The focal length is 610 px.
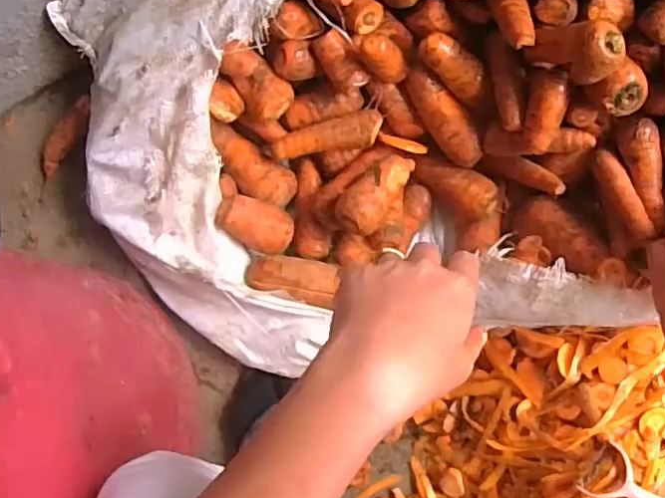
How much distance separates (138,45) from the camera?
62.3 cm

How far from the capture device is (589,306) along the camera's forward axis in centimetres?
59.5

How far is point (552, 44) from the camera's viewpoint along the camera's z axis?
57.7cm

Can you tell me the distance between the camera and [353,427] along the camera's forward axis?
0.263 m

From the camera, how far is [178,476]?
13.46 inches

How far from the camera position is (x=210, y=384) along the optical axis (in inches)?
30.09

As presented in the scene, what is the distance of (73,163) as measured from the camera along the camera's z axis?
0.809 meters

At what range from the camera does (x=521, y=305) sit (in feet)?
1.993

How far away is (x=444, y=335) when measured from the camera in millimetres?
296
